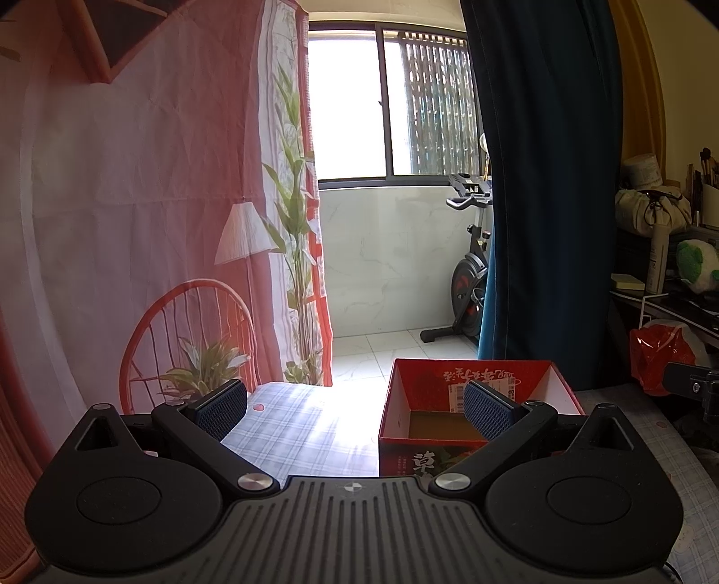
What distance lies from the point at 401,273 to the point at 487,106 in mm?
1729

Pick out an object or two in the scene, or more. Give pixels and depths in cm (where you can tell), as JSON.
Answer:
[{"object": "empty red cardboard box", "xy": [476, 373]}, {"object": "checked table", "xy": [305, 431], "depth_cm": 60.6}]

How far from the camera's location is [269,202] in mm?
799

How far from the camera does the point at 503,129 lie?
1.770 ft

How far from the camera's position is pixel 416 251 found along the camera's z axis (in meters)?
2.219

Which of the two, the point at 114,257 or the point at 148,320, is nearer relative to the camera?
the point at 114,257

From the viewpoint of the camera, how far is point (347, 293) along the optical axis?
2247 mm

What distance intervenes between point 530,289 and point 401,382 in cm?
32.5

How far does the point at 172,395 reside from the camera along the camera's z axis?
0.488m

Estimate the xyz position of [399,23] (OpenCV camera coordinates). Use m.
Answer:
(0.337, -2.076, 1.833)

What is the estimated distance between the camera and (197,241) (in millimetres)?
543

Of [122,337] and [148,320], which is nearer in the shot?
[122,337]

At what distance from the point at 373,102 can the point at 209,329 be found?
2.050 metres

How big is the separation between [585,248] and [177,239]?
752mm

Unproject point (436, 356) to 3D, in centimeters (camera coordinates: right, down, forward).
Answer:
(48.6, 31.8, 193.2)

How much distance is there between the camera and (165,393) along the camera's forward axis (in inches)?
18.54

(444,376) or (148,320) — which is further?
(444,376)

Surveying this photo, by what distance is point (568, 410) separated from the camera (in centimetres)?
42.9
